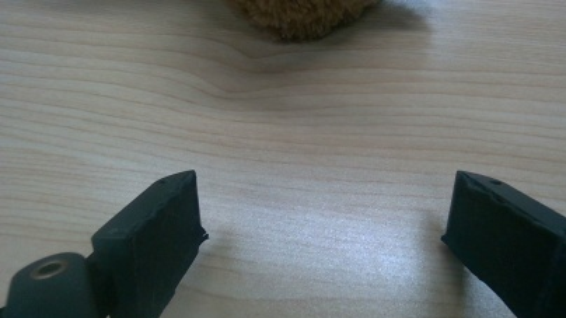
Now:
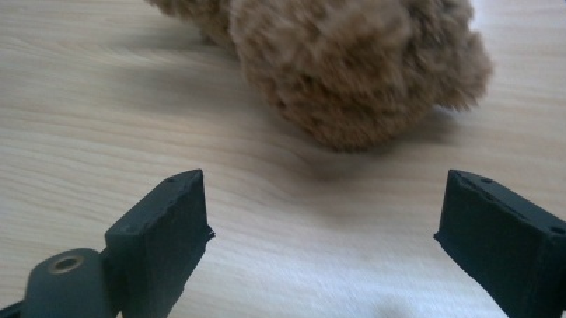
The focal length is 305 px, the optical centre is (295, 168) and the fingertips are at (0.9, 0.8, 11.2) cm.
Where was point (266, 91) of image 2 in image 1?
out of view
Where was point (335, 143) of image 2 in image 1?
[283, 34]
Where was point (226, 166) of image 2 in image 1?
[150, 64]
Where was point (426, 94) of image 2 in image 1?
out of view
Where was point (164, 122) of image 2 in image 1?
[78, 22]
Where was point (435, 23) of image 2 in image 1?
out of view
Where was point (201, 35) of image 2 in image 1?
out of view
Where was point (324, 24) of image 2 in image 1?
out of view
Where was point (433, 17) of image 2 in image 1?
out of view
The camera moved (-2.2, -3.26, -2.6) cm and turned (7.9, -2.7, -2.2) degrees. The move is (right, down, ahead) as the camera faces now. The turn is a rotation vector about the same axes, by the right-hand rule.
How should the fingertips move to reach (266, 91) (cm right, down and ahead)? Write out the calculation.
Match in image 1: out of view, so can't triangulate
Depth: about 16.1 cm
Right of the camera = (x - centre x) * depth / focal length = (266 - 295) * 16.1 / 305 = -1.5 cm
Down from the camera = (y - centre y) * depth / focal length = (91 - 168) * 16.1 / 305 = -4.1 cm
Offset = (right, down, depth) - fingertips = (-1.5, -4.1, 16.1) - (0.9, 0.8, 11.2) = (-2.4, -4.9, 4.9) cm
If I closed now, would that point be between the fingertips? no
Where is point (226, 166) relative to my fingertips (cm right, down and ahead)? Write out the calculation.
Match in image 1: (150, 64)
Lens distortion: small
Corrected for the turn = (150, 64) rotated by (-7.9, 2.7, 2.2) degrees = (175, 106)
Disparity in y = 106 - 166 = -60 px
Pixels from centre = 106 - 168 = -62 px
Depth = (focal length * move down - pixels from centre * move ahead) / disparity = (305 * (-3.26) - (-62) * (-2.6)) / (-60) = (-994.3 - 161.2) / (-60) = -1155.5 / (-60) = 19.3 cm
Right of the camera = (x - centre x) * depth / focal length = (226 - 295) * 19.3 / 305 = -4.4 cm
Down from the camera = (y - centre y) * depth / focal length = (166 - 168) * 19.3 / 305 = -0.1 cm
Offset = (right, down, depth) - fingertips = (-4.4, -0.1, 19.3) - (0.9, 0.8, 11.2) = (-5.3, -0.9, 8.1) cm
If I closed now, would that point be between the fingertips? no
